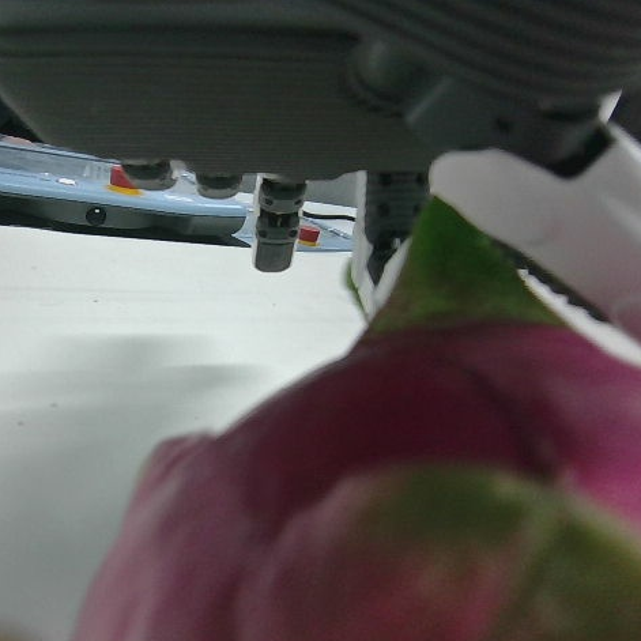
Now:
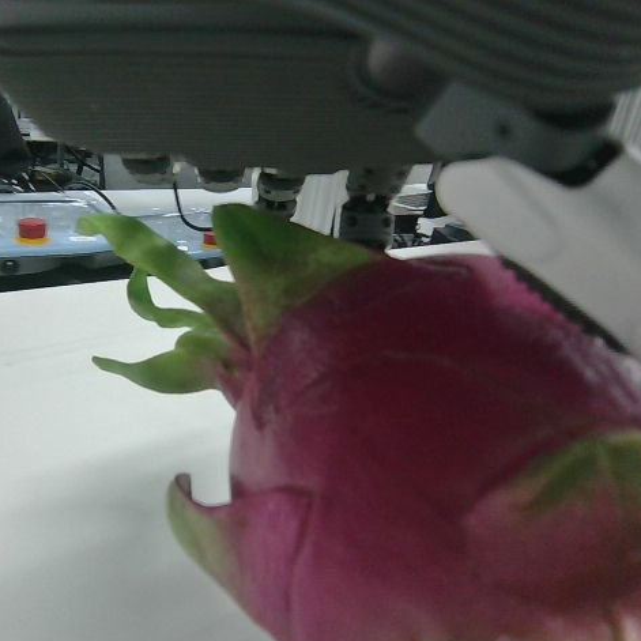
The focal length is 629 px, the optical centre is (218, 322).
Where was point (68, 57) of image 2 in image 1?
on the gripper
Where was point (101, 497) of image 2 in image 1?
hidden
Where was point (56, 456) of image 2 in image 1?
hidden
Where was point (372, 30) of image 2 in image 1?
on the gripper
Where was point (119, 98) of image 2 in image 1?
on the gripper
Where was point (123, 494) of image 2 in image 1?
hidden
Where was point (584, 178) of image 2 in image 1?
on the gripper
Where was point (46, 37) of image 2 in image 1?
on the gripper
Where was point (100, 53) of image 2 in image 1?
on the gripper
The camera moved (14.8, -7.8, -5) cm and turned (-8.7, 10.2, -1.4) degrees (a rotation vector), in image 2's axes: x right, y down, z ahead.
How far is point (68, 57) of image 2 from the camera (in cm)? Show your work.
In image 1: it moves with the camera, so can't triangulate
Estimated depth ≈ 7.8 cm
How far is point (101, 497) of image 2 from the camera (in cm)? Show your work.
In image 1: hidden, so can't triangulate
Estimated depth ≈ 35.4 cm
